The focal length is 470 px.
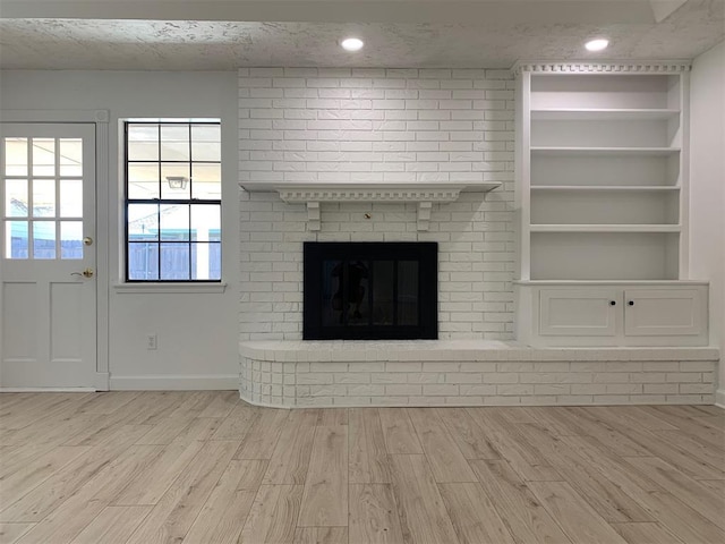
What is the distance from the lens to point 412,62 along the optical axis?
3.61 metres

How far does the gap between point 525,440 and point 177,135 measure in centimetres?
344

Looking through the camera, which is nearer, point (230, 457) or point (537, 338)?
point (230, 457)

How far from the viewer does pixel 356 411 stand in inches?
128

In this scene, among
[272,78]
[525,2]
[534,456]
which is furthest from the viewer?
[272,78]

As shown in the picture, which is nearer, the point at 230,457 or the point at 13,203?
the point at 230,457

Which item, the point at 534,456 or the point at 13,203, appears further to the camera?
the point at 13,203

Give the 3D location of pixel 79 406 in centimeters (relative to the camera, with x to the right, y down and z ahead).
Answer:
(-203, 97, 339)

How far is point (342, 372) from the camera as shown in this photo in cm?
337

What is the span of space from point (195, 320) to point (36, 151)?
1.85m

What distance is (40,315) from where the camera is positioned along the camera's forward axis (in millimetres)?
3762

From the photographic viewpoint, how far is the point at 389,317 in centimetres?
379

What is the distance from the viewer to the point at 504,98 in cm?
377

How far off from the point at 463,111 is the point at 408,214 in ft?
3.07

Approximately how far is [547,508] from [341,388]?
5.61 feet

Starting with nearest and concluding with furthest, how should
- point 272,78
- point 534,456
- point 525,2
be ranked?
point 534,456
point 525,2
point 272,78

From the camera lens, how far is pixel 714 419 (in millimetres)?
3068

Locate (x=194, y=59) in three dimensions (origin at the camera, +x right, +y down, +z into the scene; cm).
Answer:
(-127, -160, 354)

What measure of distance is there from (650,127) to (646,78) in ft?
1.27

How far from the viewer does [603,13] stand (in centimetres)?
298

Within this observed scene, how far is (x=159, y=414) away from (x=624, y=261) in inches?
146

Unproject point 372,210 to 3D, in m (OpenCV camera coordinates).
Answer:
(0.08, -0.49, 3.76)

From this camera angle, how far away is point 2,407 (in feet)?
11.0
